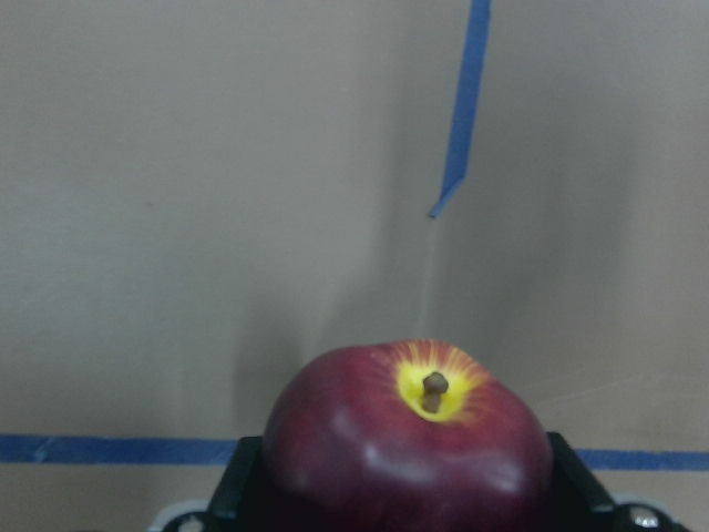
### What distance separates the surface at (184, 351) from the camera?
Its depth is about 18.9 cm.

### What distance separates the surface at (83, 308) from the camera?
Its depth is about 18.0 cm.

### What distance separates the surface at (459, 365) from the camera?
Its depth is about 15.4 cm.

